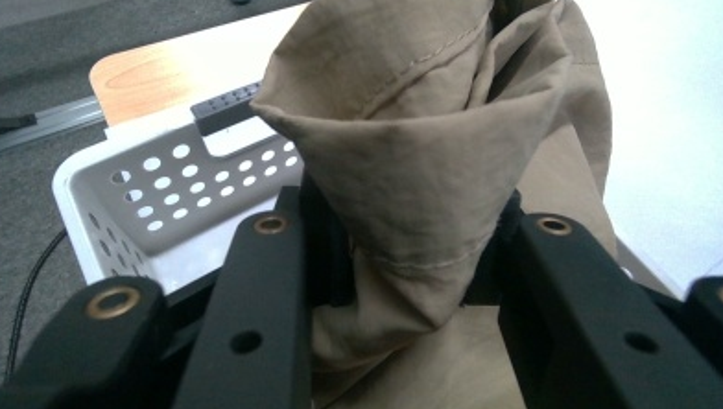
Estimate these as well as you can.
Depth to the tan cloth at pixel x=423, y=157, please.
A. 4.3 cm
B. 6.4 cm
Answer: B
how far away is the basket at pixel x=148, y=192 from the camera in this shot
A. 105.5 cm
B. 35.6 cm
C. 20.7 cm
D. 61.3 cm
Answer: C
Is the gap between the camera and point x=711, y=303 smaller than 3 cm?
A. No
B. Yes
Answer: A
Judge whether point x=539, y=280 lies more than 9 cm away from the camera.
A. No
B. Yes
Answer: A
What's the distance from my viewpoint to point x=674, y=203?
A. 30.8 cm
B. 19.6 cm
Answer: A
